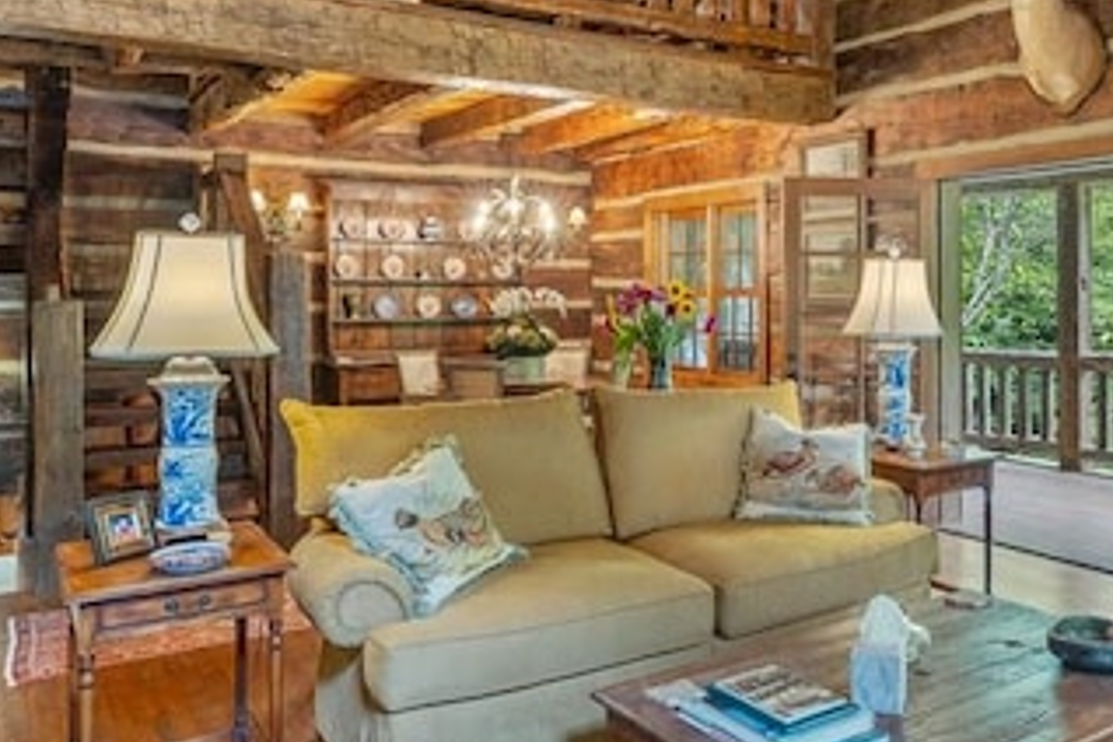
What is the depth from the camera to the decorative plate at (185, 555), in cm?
269.3
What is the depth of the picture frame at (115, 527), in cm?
275.2
